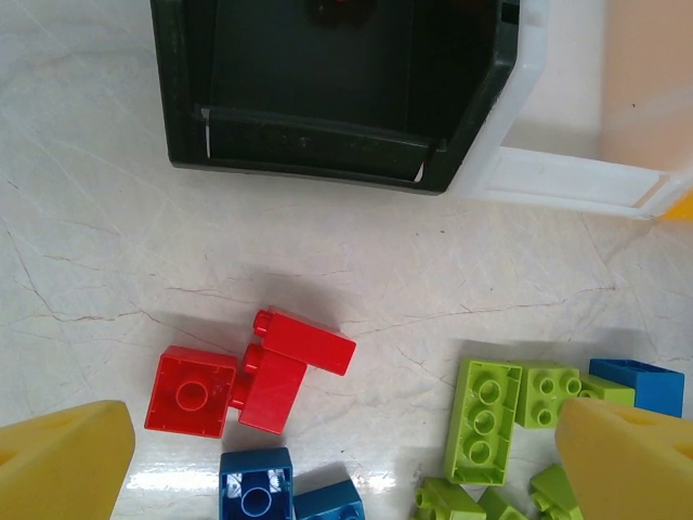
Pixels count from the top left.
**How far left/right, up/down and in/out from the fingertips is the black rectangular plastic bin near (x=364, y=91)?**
right by 1.2 cm, then up by 5.6 cm, then forward by 16.1 cm

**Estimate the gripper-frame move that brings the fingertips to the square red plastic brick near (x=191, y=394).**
left by 6.4 cm, then down by 5.7 cm, then forward by 6.8 cm

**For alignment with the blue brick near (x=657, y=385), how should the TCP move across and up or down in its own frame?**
right by 16.8 cm, then down by 8.4 cm

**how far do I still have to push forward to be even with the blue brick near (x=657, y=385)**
10.3 cm

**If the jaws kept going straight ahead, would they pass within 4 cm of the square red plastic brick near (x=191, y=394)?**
no

